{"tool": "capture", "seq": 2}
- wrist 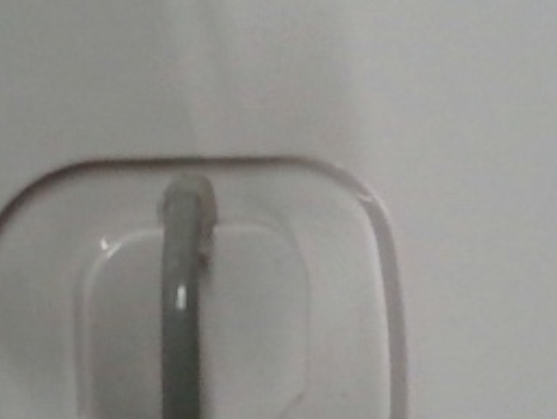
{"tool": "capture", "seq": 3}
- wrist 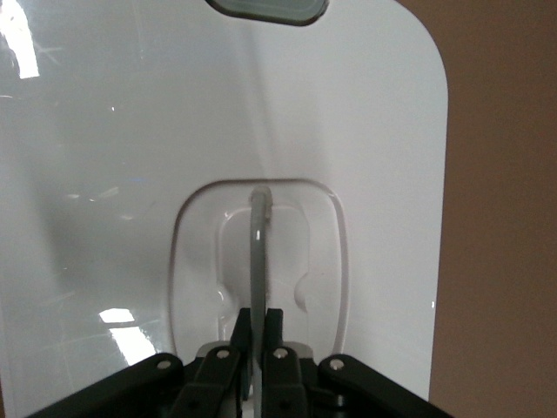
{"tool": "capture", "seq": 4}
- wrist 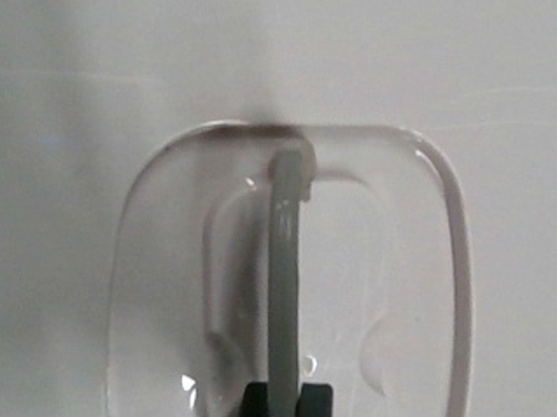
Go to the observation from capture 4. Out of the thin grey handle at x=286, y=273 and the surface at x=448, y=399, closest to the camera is the thin grey handle at x=286, y=273.
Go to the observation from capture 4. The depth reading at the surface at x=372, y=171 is 177mm.
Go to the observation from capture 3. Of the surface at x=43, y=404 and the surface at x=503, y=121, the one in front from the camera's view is the surface at x=43, y=404.
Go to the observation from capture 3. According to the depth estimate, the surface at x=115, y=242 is 148mm from the camera.
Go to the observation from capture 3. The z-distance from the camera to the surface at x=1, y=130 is 178mm.
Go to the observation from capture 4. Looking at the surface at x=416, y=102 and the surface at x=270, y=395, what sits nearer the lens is the surface at x=270, y=395.
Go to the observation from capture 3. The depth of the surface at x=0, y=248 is 179mm.
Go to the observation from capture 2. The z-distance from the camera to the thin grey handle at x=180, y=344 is 134mm.
